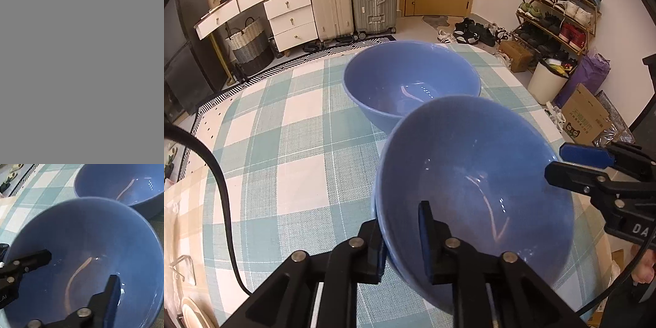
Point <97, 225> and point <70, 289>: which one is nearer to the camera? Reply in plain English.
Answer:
Of point <97, 225> and point <70, 289>, nearest the camera position is point <97, 225>.
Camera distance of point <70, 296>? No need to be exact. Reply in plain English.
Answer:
Measured from the camera, point <70, 296> is 247 millimetres away.
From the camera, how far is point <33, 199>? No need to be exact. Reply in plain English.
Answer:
The photo places point <33, 199> at a depth of 500 millimetres.
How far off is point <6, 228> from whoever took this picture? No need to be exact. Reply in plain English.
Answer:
The depth of point <6, 228> is 486 millimetres.
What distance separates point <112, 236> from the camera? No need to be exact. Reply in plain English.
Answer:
The depth of point <112, 236> is 211 millimetres.
